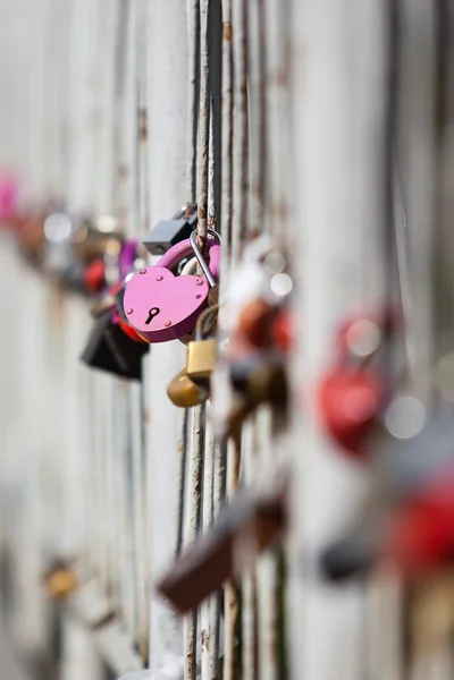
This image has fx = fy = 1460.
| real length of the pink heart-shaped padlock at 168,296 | 8.1 cm. |
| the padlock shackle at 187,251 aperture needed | 3.9 cm. |
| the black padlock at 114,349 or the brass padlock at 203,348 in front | The brass padlock. |
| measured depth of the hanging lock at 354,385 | 73.3 cm. |
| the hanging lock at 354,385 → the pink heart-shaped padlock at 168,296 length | 28.2 cm. |
